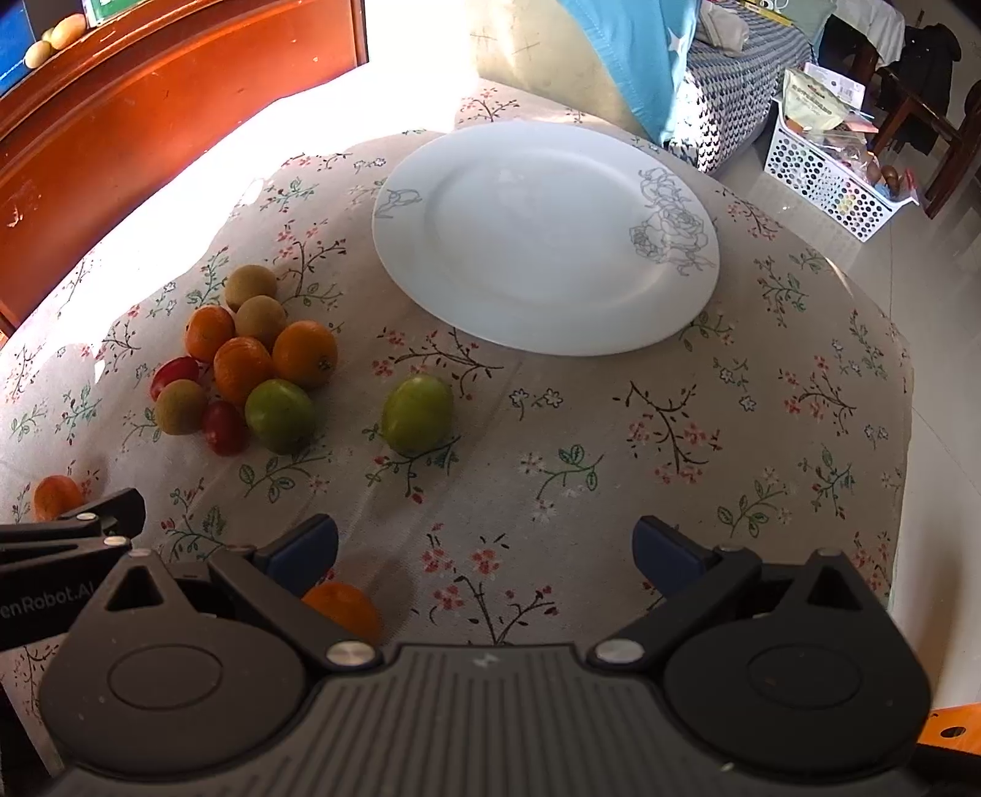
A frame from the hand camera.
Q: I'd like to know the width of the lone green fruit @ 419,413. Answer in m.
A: 0.029 m.
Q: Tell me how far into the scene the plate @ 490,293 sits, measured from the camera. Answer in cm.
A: 22.2 cm.
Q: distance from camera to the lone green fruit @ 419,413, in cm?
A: 17.7 cm.
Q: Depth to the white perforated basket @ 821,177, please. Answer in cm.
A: 77.6 cm.
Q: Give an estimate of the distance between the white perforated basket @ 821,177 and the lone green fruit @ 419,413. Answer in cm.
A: 119.0 cm.
